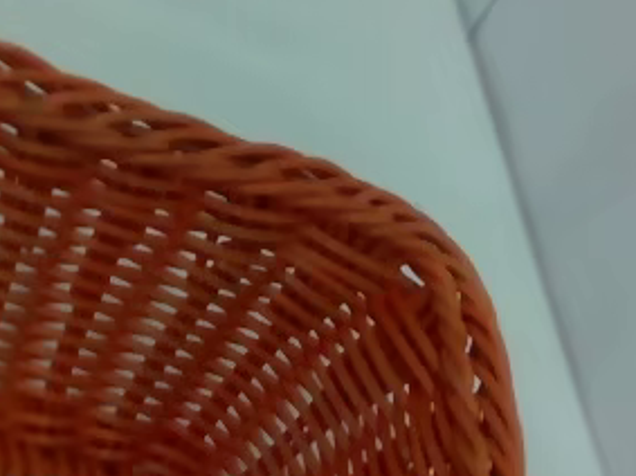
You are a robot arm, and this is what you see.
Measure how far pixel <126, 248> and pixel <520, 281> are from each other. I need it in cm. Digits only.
24.3
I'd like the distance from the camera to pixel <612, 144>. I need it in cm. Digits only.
50.4
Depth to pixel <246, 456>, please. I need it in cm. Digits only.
33.4
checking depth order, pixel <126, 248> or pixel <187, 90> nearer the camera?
pixel <126, 248>
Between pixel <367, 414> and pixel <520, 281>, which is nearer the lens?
pixel <367, 414>
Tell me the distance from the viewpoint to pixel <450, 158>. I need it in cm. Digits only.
55.0
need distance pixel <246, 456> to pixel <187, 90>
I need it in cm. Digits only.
19.5
